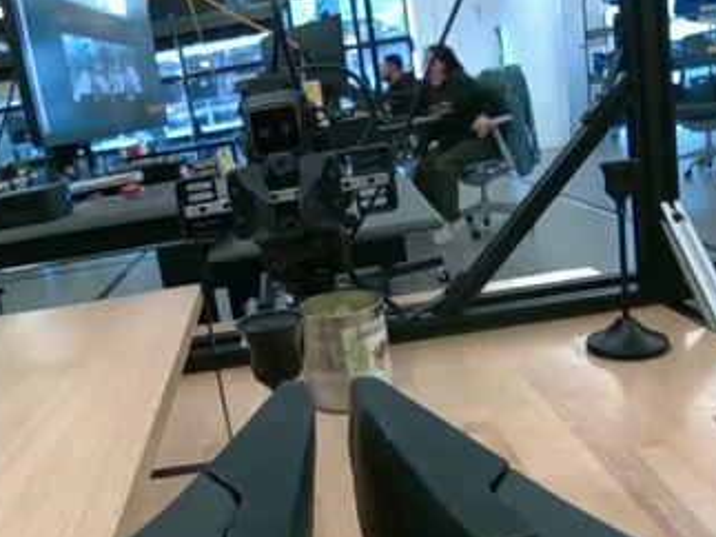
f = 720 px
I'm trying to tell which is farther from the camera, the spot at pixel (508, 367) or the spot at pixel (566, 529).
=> The spot at pixel (508, 367).
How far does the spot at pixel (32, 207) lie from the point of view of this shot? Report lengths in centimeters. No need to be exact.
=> 110 centimetres.
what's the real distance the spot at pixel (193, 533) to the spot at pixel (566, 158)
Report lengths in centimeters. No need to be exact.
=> 74 centimetres.
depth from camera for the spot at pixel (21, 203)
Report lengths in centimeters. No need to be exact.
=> 109 centimetres.
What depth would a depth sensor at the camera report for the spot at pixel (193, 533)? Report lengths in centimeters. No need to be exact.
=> 6 centimetres.
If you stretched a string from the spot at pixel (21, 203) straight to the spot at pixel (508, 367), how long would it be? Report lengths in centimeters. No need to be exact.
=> 82 centimetres.
